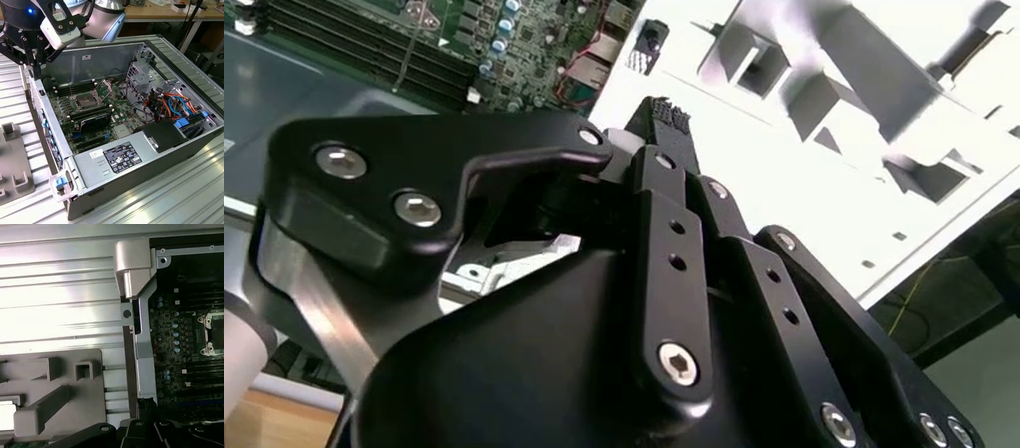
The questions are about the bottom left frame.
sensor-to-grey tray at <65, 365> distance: 37.4 cm
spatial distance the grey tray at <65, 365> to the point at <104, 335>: 8.7 cm
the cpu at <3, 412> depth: 36.6 cm
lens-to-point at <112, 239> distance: 37.4 cm
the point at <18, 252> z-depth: 39.2 cm
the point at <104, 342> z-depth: 37.3 cm
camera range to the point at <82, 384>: 37.0 cm
